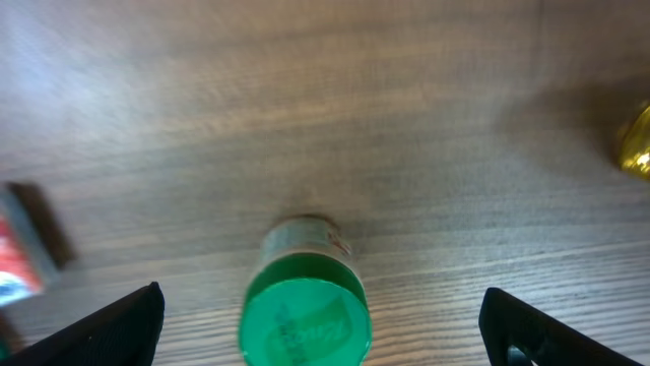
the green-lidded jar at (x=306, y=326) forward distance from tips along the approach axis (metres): 0.04
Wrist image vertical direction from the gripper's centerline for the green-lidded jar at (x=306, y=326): down
